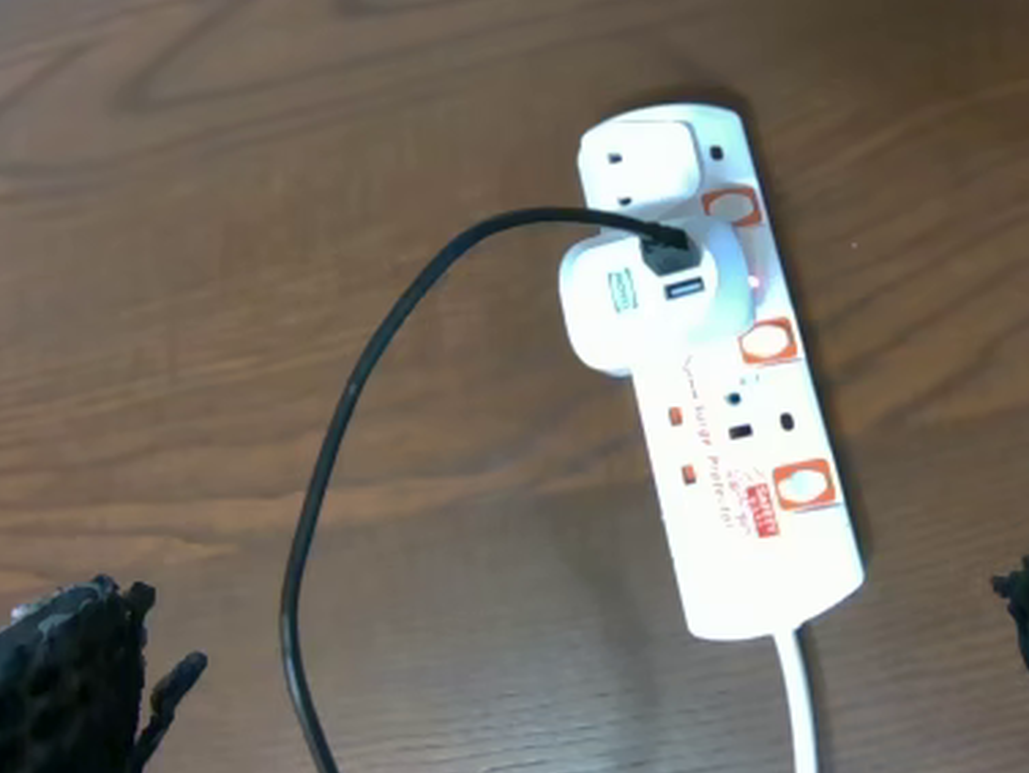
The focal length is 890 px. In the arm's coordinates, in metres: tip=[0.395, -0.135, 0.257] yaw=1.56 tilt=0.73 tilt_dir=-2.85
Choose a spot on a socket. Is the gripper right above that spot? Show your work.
Socket: pixel (735, 432)
Spot straight below the gripper: (724, 567)
Error right in the image ≈ 0.006 m
Error up in the image ≈ 0.049 m
Image right, in the arm's axes = (cos(yaw), sin(yaw)) = (cos(1.56), sin(1.56)) = (0.011, 1.000)
Image up, in the arm's axes = (-sin(yaw), cos(yaw)) = (-1.000, 0.011)
Move = error right × image right + error up × image up = 0.006 × (0.011, 1.000) + 0.049 × (-1.000, 0.011) = (-0.049, 0.007) m
Goal = tip + move = (0.395, -0.135) + (-0.049, 0.007) = (0.346, -0.128) m
Length of the move = √((-0.049)² + 0.007²) = 0.049 m
Lined up (within 0.02 m)? 0.049 ≥ 0.02, so no
